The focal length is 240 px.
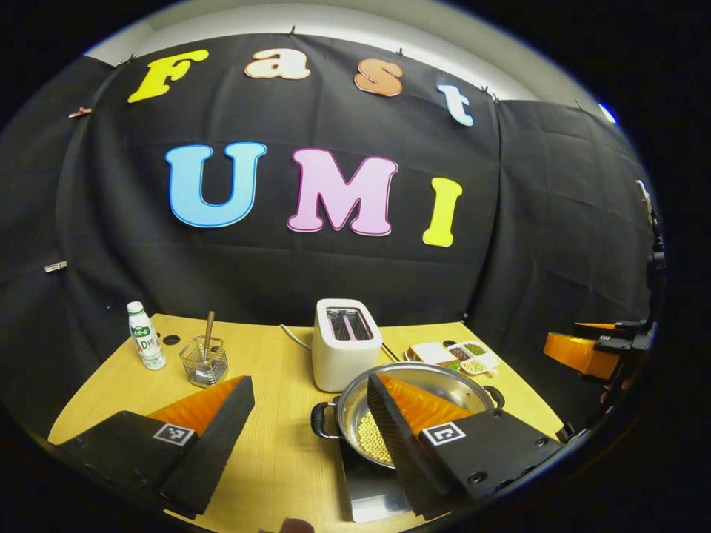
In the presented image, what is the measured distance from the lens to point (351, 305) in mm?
588

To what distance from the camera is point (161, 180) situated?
53.8 centimetres

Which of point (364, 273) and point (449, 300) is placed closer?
point (364, 273)

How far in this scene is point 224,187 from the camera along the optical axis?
2.076 feet

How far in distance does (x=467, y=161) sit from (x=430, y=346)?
86.6cm

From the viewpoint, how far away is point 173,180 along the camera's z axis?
558 mm

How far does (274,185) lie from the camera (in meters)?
0.690

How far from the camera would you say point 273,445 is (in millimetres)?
288

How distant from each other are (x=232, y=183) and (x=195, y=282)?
411 mm

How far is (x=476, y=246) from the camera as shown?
3.292 ft

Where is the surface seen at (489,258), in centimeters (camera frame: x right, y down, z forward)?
(67.7, -4.6, 104.7)

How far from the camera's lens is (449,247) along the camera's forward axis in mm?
957

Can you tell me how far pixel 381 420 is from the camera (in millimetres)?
104

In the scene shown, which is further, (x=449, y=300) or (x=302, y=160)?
(x=449, y=300)

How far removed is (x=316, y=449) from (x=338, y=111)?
3.487 feet

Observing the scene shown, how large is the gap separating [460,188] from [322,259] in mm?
675

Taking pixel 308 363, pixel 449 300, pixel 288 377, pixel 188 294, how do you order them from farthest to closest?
pixel 449 300 → pixel 188 294 → pixel 308 363 → pixel 288 377

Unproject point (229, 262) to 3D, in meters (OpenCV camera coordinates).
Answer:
(-0.419, -0.018, 0.715)

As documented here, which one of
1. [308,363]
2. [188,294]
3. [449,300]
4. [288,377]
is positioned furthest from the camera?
[449,300]

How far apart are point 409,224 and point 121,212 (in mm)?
1071

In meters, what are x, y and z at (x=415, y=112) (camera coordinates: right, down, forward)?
(0.283, -0.694, 0.748)

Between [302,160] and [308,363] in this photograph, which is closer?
[308,363]

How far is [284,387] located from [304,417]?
106mm
